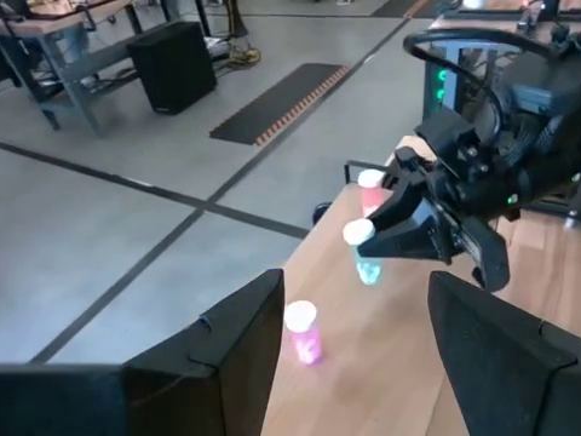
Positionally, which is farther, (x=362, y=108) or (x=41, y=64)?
(x=41, y=64)

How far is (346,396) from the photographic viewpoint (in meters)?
0.318

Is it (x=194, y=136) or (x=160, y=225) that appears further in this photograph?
(x=194, y=136)

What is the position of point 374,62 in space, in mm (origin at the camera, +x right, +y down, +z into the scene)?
(777, -1426, 3542)

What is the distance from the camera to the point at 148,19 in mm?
3633

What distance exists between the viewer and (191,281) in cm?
184.5

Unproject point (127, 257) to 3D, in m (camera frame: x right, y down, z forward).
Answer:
(-0.817, 0.201, 2.065)

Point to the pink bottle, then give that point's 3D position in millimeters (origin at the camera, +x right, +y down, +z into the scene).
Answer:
(300, 330), at (9, 89, 312)

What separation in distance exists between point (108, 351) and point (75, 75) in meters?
2.280

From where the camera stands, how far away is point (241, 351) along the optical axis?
6.7cm

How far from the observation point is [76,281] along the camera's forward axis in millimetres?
1988

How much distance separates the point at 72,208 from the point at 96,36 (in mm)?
1685

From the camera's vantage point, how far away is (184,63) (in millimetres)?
3278

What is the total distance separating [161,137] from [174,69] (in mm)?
597

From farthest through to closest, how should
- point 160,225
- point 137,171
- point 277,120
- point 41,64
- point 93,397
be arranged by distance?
1. point 41,64
2. point 277,120
3. point 137,171
4. point 160,225
5. point 93,397

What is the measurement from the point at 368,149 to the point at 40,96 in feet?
9.430

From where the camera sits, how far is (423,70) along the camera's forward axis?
3244mm

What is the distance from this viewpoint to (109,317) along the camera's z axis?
1.766 m
